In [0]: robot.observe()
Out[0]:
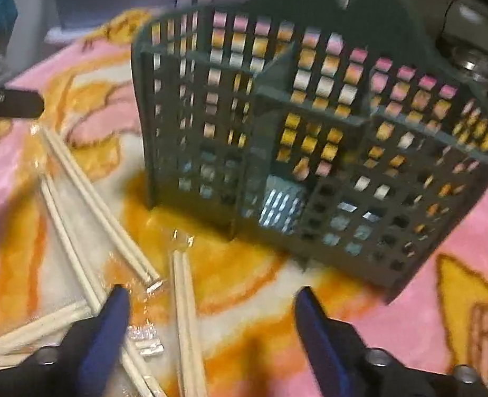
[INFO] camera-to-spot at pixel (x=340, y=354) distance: 8.2cm
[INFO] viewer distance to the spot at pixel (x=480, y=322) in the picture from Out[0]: 17.7cm
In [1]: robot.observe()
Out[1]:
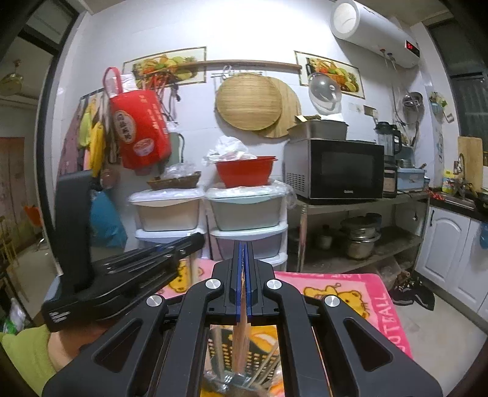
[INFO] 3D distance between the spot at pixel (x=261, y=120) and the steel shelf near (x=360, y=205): 69.2cm
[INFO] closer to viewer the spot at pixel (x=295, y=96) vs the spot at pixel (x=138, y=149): The spot at pixel (x=138, y=149)
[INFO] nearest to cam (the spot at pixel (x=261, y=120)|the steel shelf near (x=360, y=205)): The steel shelf near (x=360, y=205)
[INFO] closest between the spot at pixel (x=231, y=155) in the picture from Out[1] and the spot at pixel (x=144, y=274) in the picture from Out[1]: The spot at pixel (x=144, y=274) in the picture from Out[1]
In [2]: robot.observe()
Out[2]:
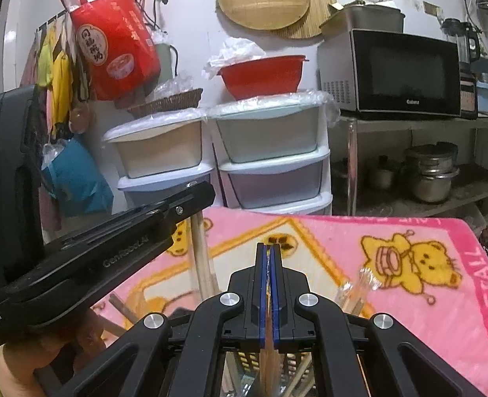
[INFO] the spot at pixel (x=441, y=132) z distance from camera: 99.6cm
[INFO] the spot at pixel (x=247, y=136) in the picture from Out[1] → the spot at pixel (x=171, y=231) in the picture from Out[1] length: 66.3cm
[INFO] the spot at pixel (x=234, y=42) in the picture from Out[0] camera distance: 20.3cm
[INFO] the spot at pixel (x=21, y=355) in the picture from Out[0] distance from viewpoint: 12.4cm
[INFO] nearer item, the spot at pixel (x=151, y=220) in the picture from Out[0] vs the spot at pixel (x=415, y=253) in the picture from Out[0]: The spot at pixel (x=415, y=253) in the picture from Out[0]
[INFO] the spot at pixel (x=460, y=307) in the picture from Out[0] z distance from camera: 18.5cm
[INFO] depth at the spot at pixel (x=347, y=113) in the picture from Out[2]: 71.8cm
